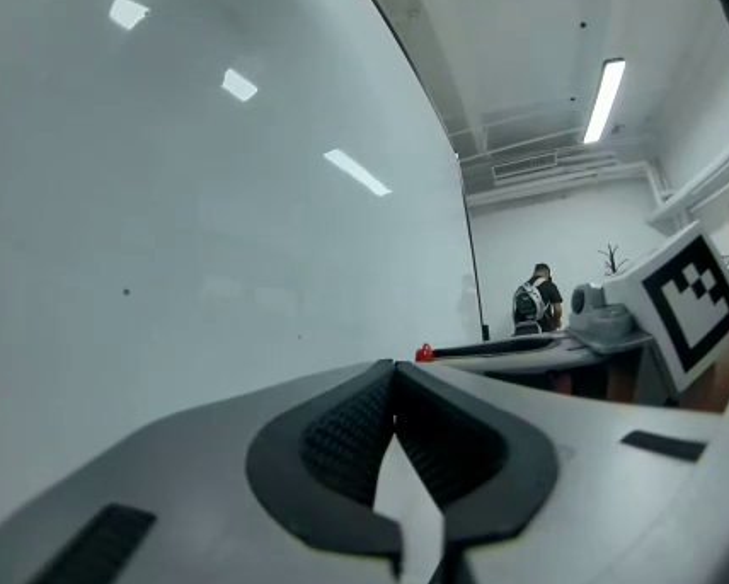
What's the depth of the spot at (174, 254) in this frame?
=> Around 0.093 m.
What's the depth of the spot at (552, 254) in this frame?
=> Around 2.926 m.
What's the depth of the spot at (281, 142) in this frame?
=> Around 0.141 m.
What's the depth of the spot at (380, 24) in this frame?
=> Around 0.289 m.
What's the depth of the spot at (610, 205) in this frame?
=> Around 2.495 m.
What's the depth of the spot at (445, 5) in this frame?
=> Around 1.132 m.
